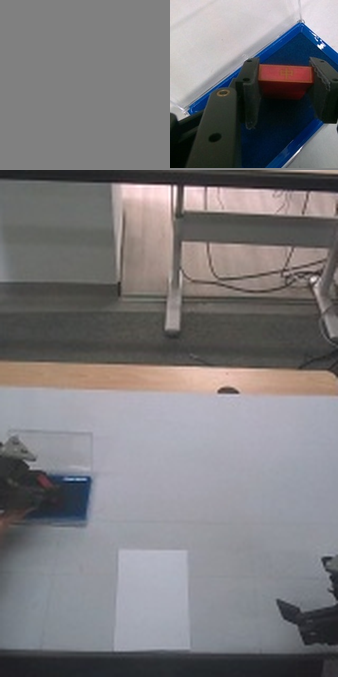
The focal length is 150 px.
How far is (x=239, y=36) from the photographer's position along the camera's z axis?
0.168m

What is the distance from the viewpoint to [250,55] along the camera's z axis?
15.9cm

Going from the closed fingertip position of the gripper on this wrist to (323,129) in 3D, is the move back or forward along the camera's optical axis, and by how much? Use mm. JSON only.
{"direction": "forward", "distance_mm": 21}

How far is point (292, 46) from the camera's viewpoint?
141mm

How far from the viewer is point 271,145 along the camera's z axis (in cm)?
11.5

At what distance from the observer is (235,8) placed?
18.1 cm

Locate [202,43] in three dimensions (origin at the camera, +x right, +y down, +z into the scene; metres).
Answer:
(-0.054, -0.044, 0.170)

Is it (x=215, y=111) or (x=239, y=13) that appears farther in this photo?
(x=239, y=13)

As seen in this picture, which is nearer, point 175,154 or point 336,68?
point 175,154

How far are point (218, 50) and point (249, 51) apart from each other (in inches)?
1.27

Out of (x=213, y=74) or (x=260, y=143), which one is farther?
(x=213, y=74)

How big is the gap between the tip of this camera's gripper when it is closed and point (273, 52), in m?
0.042

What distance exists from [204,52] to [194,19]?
1.79 inches

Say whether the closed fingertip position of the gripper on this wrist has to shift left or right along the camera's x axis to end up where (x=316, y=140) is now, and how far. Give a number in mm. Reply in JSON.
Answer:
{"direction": "right", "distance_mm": 35}

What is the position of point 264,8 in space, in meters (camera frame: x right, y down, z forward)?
(0.013, -0.089, 0.178)

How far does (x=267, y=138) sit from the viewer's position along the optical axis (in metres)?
0.117

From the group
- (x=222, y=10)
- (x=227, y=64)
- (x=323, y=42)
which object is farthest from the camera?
(x=222, y=10)

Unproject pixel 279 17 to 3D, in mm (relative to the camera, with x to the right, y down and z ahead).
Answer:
(29, -77, 172)

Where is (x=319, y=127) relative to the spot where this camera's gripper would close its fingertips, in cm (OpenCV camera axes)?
(3.3, 3.9, 0.8)

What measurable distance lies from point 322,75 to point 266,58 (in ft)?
0.224

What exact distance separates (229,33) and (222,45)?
0.017 meters

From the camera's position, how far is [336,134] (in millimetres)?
124

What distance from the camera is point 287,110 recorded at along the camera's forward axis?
123 millimetres

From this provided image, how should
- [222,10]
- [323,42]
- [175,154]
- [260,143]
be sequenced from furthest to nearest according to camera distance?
[222,10] > [323,42] > [260,143] > [175,154]

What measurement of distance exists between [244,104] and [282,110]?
0.052 meters

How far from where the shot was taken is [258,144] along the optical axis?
117mm

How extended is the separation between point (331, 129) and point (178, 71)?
15.6 centimetres
